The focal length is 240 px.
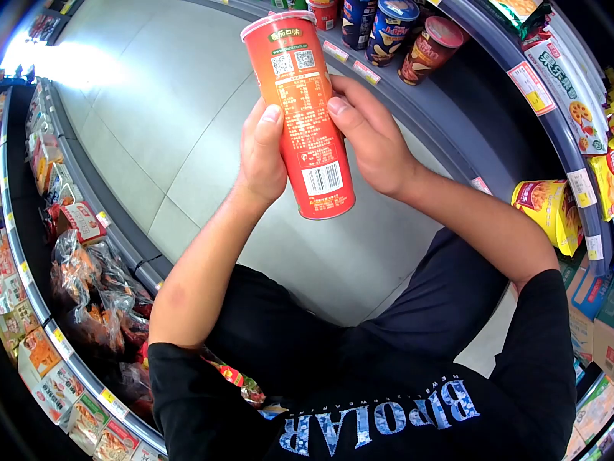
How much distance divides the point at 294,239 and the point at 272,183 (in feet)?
1.576

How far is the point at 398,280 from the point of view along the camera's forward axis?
0.694 m

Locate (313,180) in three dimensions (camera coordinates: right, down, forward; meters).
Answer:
(0.006, -0.048, 0.222)

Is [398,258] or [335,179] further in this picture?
[398,258]

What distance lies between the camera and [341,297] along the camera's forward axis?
722 mm

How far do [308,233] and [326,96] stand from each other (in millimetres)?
525

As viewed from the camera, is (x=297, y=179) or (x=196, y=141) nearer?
(x=297, y=179)

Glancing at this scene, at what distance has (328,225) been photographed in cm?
69.1

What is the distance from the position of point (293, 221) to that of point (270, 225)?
7.1 centimetres

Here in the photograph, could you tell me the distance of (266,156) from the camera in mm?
197

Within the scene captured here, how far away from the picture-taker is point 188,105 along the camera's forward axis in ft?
2.140

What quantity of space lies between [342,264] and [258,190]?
0.518 meters

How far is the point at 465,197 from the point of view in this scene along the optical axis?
0.209 metres

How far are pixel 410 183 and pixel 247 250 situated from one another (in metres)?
0.586

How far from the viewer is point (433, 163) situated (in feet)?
2.007

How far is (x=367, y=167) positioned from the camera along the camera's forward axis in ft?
0.653

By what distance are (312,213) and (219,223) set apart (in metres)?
0.104

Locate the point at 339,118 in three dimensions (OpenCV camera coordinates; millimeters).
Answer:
(27, -97, 186)

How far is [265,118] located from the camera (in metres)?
0.184

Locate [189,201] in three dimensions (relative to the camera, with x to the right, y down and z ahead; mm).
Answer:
(-386, -97, 702)

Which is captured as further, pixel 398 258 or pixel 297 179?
pixel 398 258
